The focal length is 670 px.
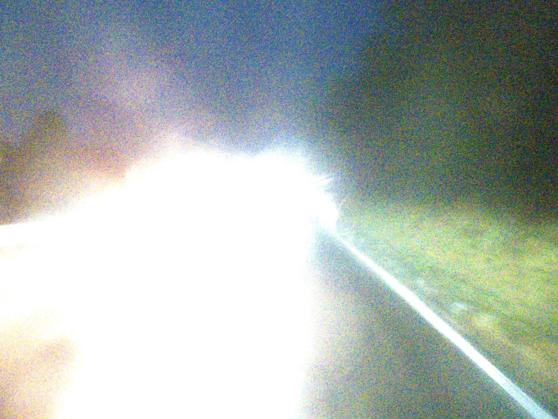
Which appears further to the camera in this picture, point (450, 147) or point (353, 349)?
point (450, 147)

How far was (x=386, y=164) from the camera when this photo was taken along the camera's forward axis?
1606 inches

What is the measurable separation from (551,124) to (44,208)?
13351mm

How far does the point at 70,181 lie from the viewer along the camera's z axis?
1972 cm

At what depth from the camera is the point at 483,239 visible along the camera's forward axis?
52.4 feet

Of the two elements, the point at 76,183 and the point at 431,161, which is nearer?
the point at 76,183

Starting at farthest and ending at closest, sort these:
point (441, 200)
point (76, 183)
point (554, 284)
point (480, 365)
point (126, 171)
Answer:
point (126, 171), point (441, 200), point (76, 183), point (554, 284), point (480, 365)

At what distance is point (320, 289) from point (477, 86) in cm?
1499

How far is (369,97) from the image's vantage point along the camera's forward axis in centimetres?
6192

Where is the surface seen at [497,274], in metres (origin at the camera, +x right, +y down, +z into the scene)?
(3.89, 1.11, 11.75)

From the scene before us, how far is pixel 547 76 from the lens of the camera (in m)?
18.6

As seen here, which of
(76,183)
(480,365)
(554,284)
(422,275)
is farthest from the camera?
(76,183)

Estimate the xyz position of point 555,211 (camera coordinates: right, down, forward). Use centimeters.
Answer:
(553, 4, 1311)

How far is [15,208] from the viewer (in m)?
17.0

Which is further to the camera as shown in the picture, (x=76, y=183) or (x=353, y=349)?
(x=76, y=183)

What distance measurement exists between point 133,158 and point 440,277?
21574mm

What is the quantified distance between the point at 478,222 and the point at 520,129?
14.8ft

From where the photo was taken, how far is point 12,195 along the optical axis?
55.8 feet

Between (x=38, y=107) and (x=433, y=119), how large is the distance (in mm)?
15452

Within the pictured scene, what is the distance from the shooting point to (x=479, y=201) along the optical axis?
1941cm

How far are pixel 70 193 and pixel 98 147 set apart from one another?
310cm

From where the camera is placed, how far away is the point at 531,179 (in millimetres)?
17292

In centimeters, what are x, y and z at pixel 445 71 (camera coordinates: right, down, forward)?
(709, -561, 2807)
